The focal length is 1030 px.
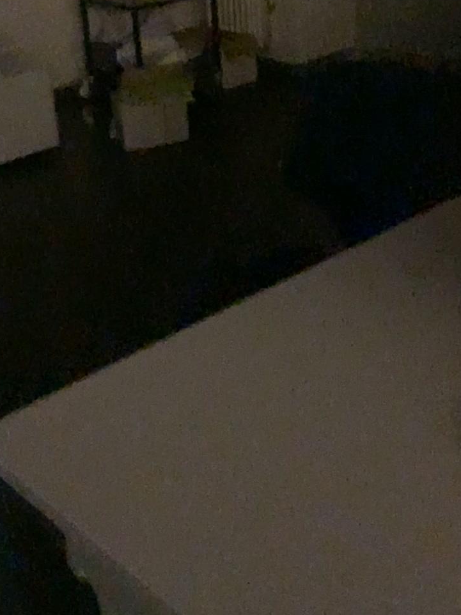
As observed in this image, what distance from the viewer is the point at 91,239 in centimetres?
362

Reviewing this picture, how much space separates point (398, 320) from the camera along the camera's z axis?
1546mm

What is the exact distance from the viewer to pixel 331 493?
1.21 metres

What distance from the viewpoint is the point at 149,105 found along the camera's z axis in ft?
14.9

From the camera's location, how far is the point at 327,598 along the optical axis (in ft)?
3.50

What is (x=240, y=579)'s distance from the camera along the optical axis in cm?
110

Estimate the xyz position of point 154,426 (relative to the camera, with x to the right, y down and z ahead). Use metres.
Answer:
(-0.10, 0.15, 1.34)

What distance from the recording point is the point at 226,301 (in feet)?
8.13

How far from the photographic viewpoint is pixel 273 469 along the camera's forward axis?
1.25 m

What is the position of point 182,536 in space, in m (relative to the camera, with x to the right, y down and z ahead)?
(-0.05, 0.25, 1.16)

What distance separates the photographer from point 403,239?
1.80 meters
